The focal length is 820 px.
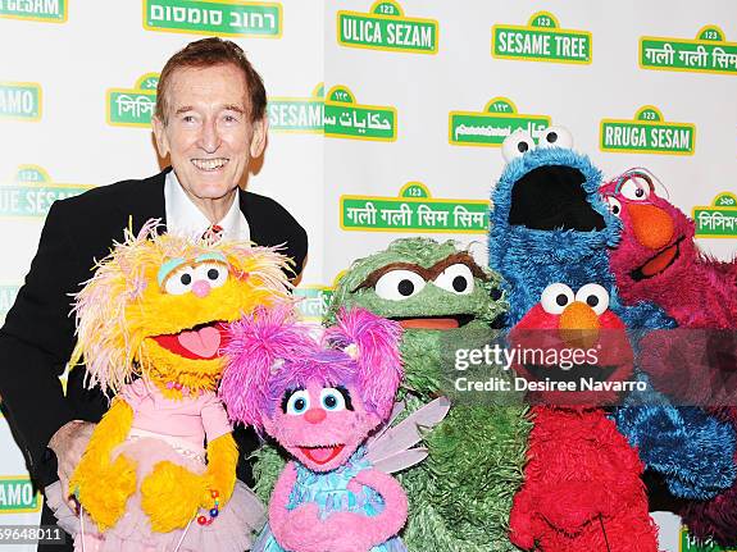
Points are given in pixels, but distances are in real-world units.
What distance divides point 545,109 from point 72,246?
1.30m

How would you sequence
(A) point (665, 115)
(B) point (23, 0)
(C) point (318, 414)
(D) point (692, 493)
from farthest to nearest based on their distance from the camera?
(A) point (665, 115) → (B) point (23, 0) → (D) point (692, 493) → (C) point (318, 414)

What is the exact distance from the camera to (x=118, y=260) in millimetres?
1265

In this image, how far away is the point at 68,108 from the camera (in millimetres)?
1899

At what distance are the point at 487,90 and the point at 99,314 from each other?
1.28 m

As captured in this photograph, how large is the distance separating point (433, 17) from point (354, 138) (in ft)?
1.24

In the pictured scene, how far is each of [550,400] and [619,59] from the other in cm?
120

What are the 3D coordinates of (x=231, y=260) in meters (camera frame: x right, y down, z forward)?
(-0.21, -0.02, 1.28)

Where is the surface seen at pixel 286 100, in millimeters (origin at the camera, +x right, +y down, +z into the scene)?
(-200, -428, 2006)

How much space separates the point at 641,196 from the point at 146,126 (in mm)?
1131

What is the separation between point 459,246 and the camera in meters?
2.15

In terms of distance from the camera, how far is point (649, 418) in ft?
4.83

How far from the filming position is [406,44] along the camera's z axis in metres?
2.08

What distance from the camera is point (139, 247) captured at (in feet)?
4.16

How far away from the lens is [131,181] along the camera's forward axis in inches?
62.8

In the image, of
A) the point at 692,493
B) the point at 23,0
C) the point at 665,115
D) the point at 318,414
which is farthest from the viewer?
the point at 665,115

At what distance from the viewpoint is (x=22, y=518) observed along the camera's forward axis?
1.95 meters

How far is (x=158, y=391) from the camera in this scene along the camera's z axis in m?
1.28

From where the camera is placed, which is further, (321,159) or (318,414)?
(321,159)

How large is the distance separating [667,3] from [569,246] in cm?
118

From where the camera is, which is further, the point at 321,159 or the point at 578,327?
the point at 321,159

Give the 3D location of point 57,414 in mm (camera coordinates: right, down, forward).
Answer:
(-509, 226, 1344)

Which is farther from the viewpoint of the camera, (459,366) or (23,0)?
(23,0)
